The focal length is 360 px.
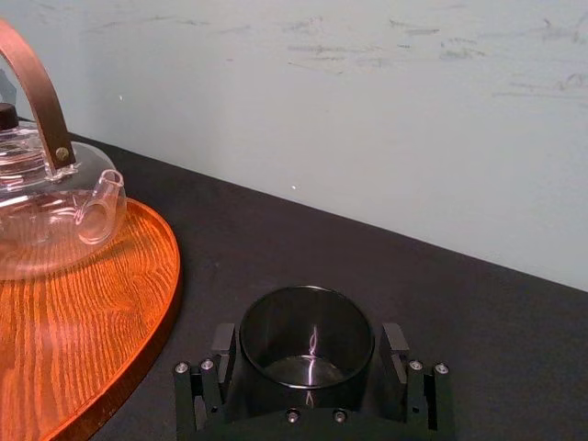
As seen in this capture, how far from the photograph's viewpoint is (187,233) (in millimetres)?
362

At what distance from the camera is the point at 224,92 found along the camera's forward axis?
41.5cm

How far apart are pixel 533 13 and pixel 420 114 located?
0.100 m

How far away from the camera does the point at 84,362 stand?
0.225m

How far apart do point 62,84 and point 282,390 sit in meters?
0.638

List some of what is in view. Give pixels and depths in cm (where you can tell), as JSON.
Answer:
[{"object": "tabletop", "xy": [303, 247], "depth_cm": 34.8}, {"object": "glass", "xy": [307, 372]}, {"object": "tray", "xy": [83, 312], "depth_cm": 26.0}]

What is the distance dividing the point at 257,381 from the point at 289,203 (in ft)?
0.910

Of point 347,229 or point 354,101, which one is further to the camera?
point 347,229

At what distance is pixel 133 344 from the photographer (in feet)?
0.779

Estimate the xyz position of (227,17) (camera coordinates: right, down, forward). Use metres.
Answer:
(-0.071, -0.215, 0.371)

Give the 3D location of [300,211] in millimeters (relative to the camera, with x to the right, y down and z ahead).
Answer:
(5, -16, 409)

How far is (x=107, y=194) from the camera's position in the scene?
0.865 feet

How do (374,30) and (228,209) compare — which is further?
(228,209)

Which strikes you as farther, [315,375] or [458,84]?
[458,84]

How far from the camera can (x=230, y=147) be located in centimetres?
44.8

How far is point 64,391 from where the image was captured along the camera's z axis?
20.7 cm

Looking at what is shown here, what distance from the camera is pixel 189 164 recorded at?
50.2cm

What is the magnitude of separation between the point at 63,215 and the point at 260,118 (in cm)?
22.2
